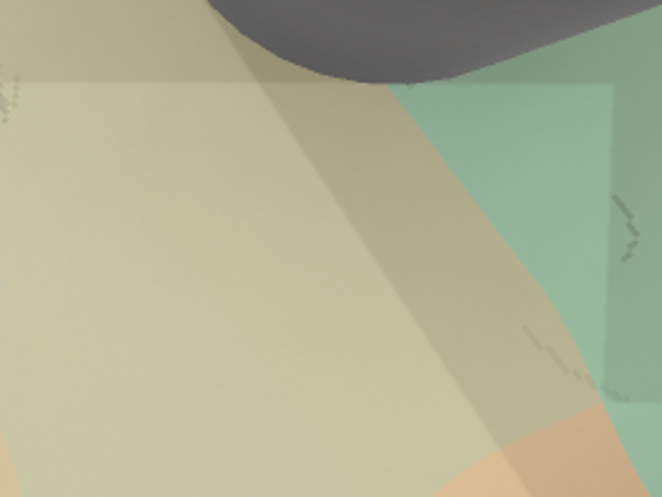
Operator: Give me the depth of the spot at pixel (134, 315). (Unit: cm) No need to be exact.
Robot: It's about 12 cm away.
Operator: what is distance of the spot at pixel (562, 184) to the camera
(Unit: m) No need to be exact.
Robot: It's 0.13 m away.
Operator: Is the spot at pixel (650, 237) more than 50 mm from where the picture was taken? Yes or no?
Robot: yes
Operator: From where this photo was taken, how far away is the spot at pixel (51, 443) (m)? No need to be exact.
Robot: It's roughly 0.12 m from the lens.
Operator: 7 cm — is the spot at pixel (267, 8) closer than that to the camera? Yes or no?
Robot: no
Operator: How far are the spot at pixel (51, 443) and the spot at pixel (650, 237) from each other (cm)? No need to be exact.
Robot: Just about 7 cm.
